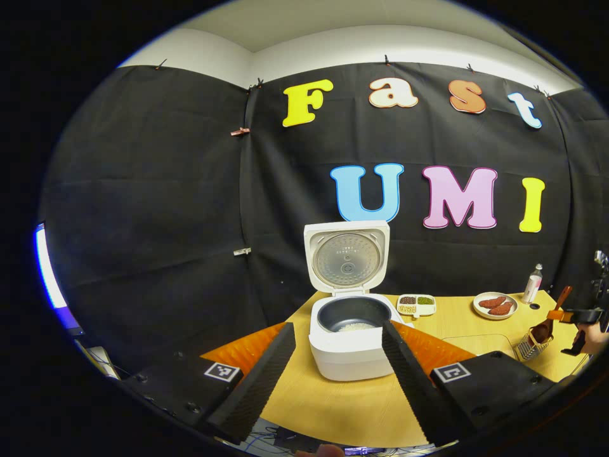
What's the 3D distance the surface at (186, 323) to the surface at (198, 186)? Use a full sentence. Measured point to point, the surface at (186, 323) and the surface at (198, 186) are 70.8 cm apart.
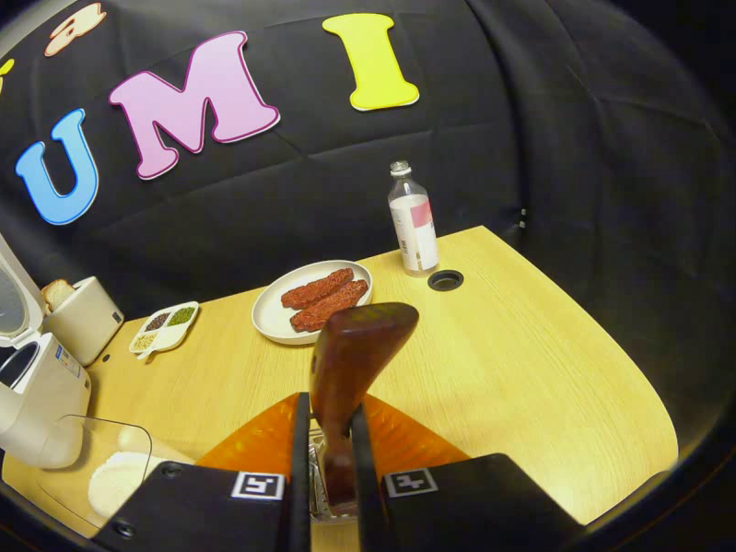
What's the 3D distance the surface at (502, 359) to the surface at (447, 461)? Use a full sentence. Measured point to point, the surface at (502, 359) and the surface at (447, 461) are 23.0 cm apart.
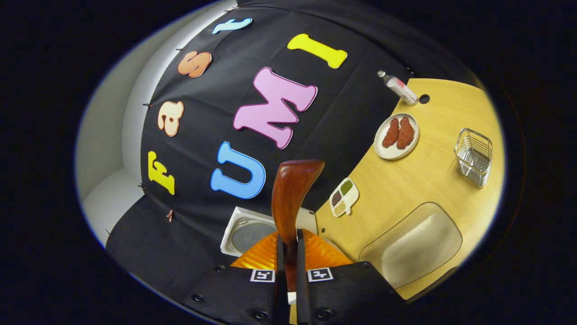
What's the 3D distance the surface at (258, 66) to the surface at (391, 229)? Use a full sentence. Measured point to point, the surface at (258, 66) and the surface at (391, 229) are 86.5 cm apart.
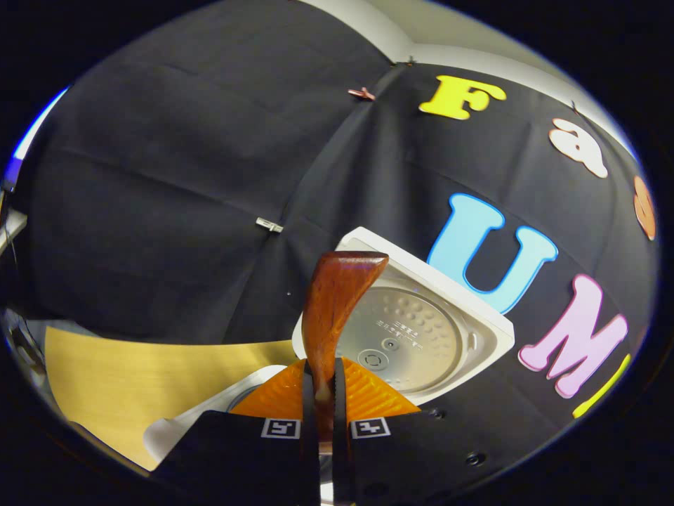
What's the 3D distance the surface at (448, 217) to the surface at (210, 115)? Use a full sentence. Measured point to point, the surface at (448, 217) and the surface at (210, 115) are 86.5 cm apart.
